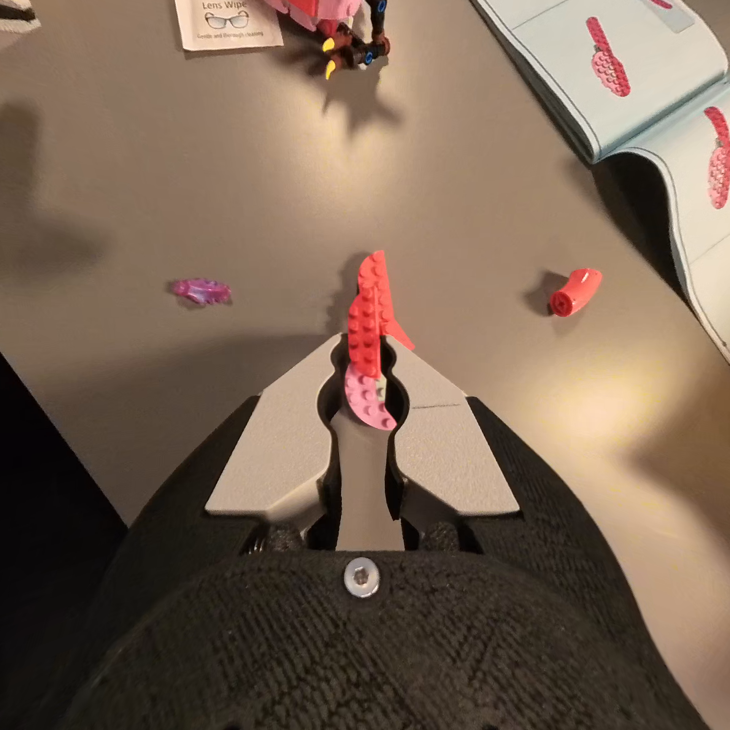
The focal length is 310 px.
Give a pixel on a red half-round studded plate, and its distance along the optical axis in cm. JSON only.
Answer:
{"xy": [365, 327], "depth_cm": 15.6}

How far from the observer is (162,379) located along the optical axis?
156mm

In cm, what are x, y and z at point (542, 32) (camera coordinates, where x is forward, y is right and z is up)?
(19.6, 11.4, 21.3)

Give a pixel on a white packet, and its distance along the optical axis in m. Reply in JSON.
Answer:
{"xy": [229, 23], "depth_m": 0.175}

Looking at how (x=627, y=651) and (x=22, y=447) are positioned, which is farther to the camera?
(x=22, y=447)

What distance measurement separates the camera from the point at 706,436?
0.184m

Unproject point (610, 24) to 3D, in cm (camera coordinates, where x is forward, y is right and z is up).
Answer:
(20.1, 16.1, 22.4)

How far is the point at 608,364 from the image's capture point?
0.183m

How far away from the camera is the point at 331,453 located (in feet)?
0.253

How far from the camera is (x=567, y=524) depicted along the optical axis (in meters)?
0.061

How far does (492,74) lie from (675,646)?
0.353 meters

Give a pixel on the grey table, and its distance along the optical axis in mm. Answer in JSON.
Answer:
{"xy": [237, 178], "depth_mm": 170}

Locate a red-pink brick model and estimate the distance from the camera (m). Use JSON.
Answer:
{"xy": [347, 47], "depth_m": 0.170}

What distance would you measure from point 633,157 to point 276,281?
0.792 ft

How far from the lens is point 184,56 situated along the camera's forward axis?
173 millimetres

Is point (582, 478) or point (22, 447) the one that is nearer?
point (582, 478)

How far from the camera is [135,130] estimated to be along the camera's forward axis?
0.545 ft

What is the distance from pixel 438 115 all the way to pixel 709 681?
0.359 meters

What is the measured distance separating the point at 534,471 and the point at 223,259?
17.0cm

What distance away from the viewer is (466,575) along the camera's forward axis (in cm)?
5.0

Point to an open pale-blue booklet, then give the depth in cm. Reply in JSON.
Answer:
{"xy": [651, 79], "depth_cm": 19.8}

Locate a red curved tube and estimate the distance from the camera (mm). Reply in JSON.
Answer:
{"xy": [575, 291], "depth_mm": 168}

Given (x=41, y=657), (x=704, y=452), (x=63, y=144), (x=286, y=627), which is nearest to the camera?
(x=286, y=627)
